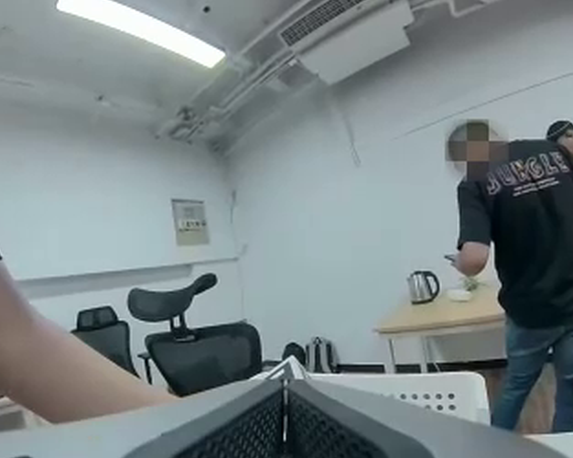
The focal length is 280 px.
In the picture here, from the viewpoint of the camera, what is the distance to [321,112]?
2927 millimetres

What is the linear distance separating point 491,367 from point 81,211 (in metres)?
3.907

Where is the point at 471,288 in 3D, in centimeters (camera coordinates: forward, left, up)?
(171.9, -130.4, -40.8)

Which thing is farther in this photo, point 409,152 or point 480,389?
point 409,152

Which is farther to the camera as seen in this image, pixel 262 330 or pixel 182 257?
pixel 262 330

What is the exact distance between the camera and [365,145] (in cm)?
263.2

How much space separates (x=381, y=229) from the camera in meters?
2.532

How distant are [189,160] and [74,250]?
69.87 inches

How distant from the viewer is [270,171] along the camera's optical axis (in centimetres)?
336.5

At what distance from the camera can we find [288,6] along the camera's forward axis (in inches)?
86.77

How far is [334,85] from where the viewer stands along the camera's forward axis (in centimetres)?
282.5

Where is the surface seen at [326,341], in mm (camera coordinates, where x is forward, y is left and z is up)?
(2774, -425, -1185)

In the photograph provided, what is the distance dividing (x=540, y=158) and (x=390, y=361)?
1211 millimetres

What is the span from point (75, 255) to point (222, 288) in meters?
1.723

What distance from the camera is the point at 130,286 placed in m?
2.549

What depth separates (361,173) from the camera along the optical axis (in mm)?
2655

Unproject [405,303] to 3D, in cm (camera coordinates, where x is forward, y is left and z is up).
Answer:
(190.3, -87.4, -53.9)

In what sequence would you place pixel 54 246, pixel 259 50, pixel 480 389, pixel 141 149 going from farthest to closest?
pixel 141 149 > pixel 259 50 > pixel 54 246 > pixel 480 389

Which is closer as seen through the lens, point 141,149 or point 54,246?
point 54,246

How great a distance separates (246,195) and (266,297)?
4.424ft

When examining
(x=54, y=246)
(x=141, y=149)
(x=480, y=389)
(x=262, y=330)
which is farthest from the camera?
(x=262, y=330)

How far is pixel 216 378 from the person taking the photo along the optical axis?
1037 millimetres

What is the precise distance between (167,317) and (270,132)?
2895 mm
